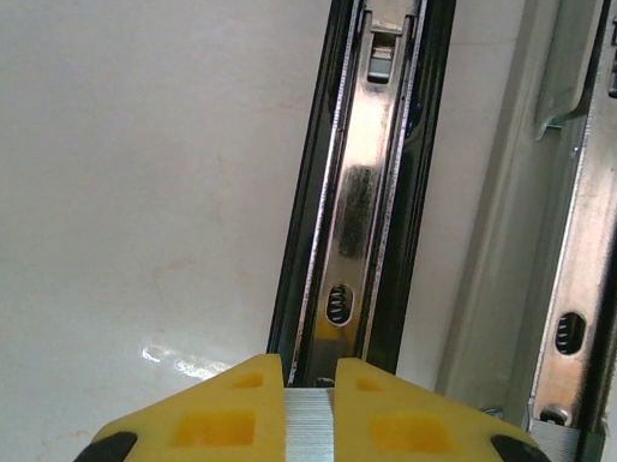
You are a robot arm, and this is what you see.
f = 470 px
Input: For the stapler at (363, 203) and the point at (7, 408), whose distance to the camera is larger?
Output: The point at (7, 408).
Input: For the bright channel at (351, 228) and the point at (418, 324), whose distance to the camera is larger?
Output: The point at (418, 324).
Input: For the point at (108, 120) and the point at (377, 305), whose distance to the camera is larger?
Output: The point at (108, 120).
Input: For the point at (172, 96) and the point at (555, 246), whose distance to the camera is larger?
Output: The point at (172, 96).
Input: Find the real distance, not the image one, between the bright channel at (351, 228) and the point at (7, 408). Report lengths in inches.
Output: Approx. 5.2 inches.
Input: Is the point at (299, 352) less than 2 inches out from the lens? (yes/no)
Output: No.
Input: How far is the stapler at (363, 203) to the point at (377, 305) (inches)?
Output: Approx. 0.9 inches.
